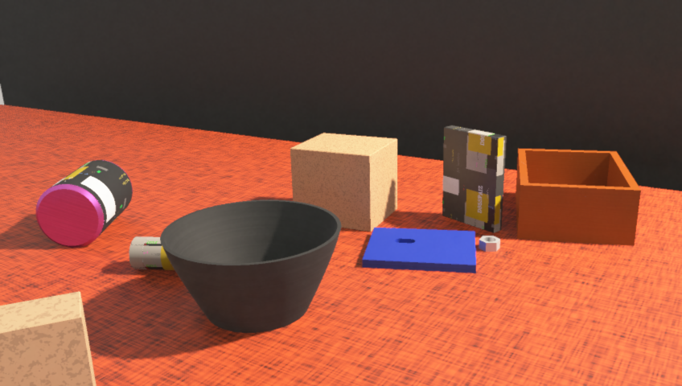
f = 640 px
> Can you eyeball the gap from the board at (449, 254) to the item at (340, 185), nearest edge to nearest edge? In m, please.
0.009 m.
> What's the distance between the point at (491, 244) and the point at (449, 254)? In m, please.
0.055 m.
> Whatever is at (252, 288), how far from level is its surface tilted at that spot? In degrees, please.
68 degrees.
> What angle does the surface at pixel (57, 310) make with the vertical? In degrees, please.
90 degrees.
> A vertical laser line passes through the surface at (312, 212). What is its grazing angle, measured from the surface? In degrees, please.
16 degrees.
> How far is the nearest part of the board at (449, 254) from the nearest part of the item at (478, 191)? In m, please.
0.028 m.
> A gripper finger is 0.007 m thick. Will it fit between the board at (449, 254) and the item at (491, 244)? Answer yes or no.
No.
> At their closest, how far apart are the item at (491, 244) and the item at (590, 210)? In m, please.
0.034 m.
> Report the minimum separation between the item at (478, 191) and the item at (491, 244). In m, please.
0.033 m.
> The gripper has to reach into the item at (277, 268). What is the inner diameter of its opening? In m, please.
0.146 m.
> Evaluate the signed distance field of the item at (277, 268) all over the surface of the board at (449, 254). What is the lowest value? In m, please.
0.067 m.
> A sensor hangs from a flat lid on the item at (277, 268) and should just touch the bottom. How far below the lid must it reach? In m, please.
0.069 m.
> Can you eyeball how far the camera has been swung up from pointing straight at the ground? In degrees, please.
72 degrees.
